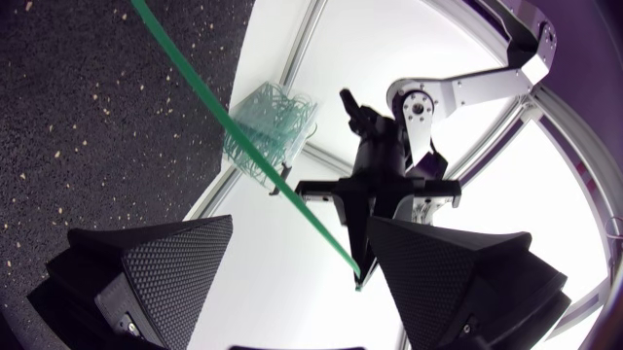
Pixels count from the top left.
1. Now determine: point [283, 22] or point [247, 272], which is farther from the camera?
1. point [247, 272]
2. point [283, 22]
1.
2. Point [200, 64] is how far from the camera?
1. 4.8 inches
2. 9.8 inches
2.
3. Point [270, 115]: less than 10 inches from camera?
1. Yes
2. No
2.
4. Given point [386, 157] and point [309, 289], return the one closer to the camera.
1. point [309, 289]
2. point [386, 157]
2.
